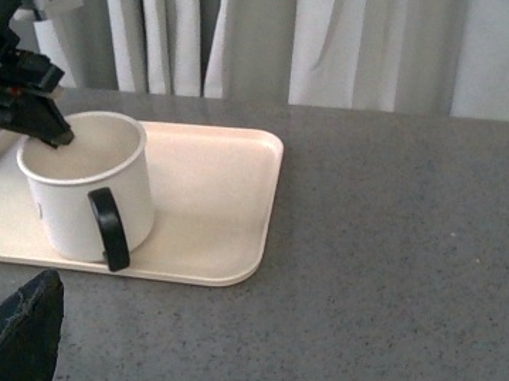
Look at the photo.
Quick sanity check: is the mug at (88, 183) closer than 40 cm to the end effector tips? yes
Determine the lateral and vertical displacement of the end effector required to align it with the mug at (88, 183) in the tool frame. 12.5 cm left / 14.4 cm down
